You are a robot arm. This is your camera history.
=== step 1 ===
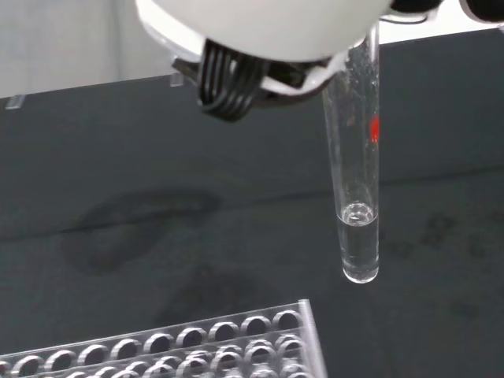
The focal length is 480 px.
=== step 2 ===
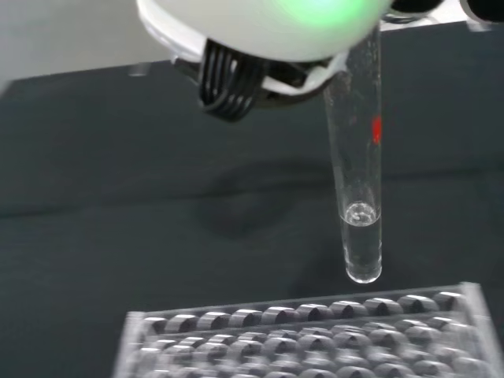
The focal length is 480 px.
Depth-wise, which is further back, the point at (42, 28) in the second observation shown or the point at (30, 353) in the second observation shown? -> The point at (42, 28) in the second observation shown is deeper.
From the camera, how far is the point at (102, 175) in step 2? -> The point at (102, 175) in step 2 sits about 0.604 m away.
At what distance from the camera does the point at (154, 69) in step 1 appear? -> The point at (154, 69) in step 1 sits about 0.854 m away.
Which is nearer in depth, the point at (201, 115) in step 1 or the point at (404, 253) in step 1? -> It's the point at (404, 253) in step 1.
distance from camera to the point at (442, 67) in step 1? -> Depth: 0.743 m.
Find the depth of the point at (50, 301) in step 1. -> Close to 0.477 m.
